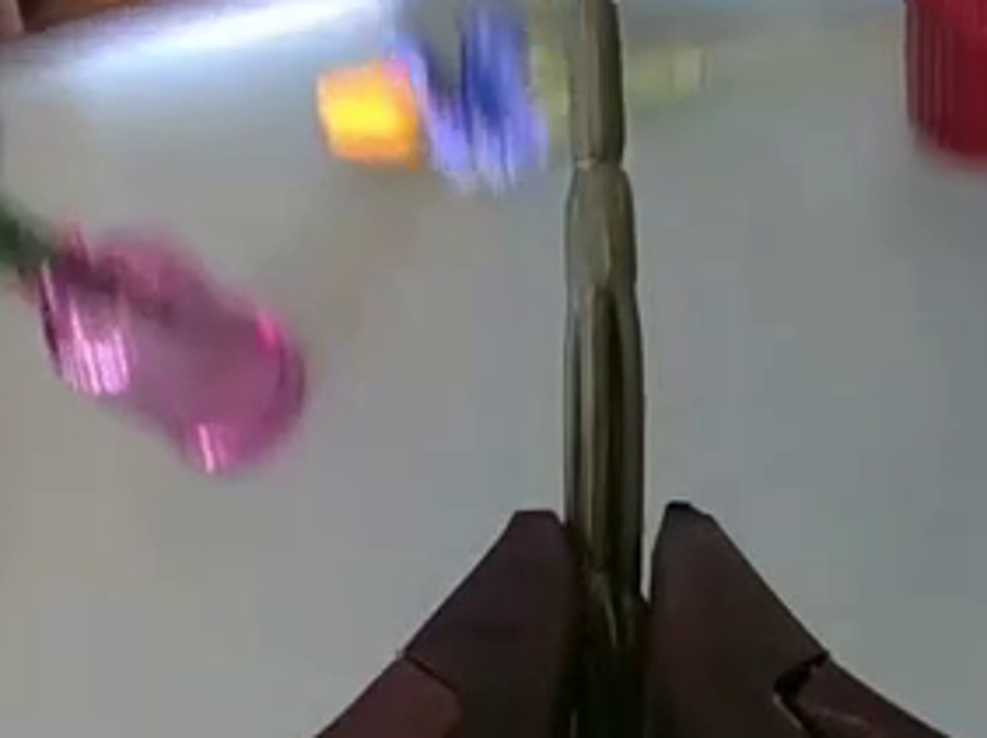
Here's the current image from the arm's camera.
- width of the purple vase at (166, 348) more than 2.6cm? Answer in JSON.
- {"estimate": true}
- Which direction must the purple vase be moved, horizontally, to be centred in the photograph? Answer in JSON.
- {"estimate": "right"}
